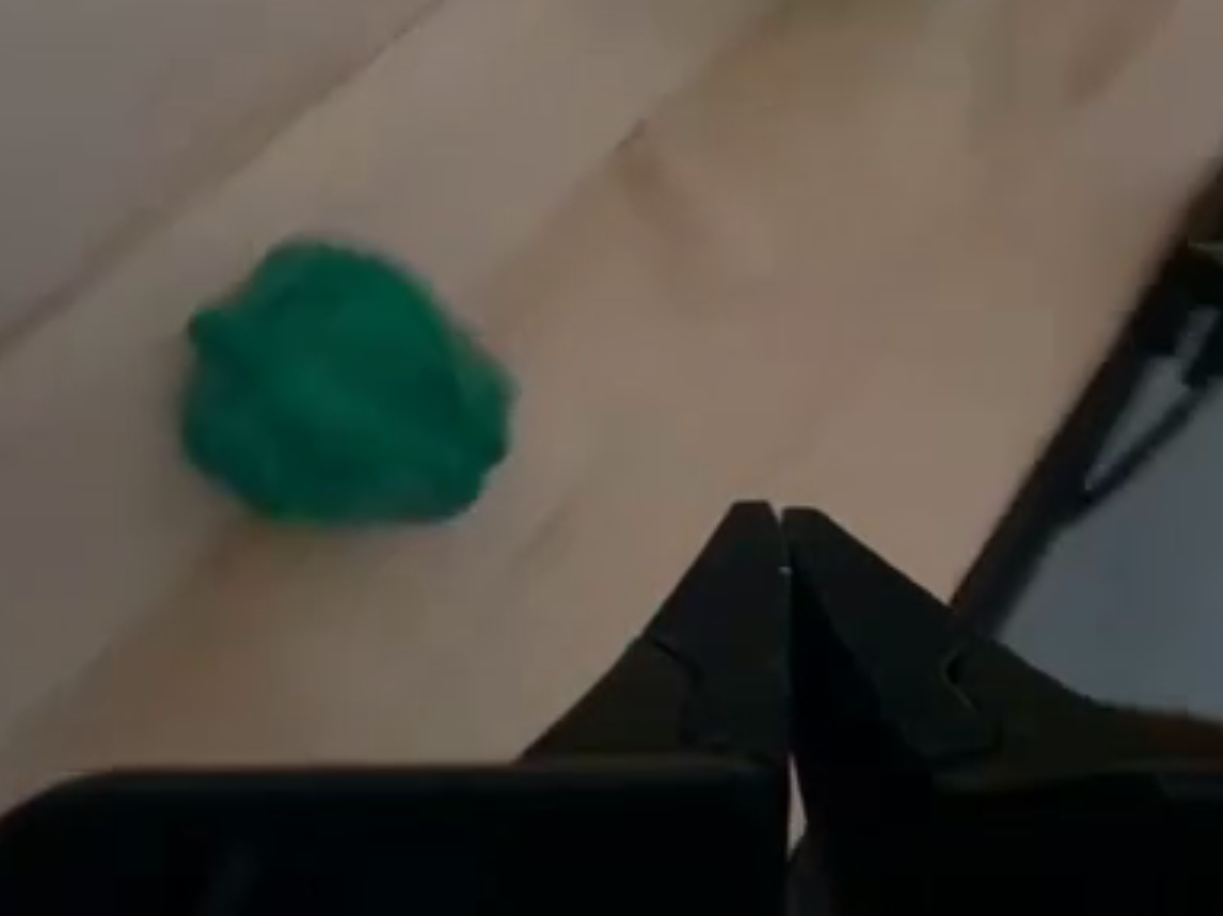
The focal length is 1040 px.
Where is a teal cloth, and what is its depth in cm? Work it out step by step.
Position in the image: (344, 395)
Edge pixels: (193, 372), (512, 398)
Apparent span = √((512 - 193)² + (398 - 372)²) = 320 px
Real span ≈ 5.6 cm
Distance from the camera = focal length · real span / apparent span = 1040 · 5.6 / 320 = 18.2 cm
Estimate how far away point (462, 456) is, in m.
0.19
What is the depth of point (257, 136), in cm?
19.8
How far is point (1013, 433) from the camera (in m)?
0.31
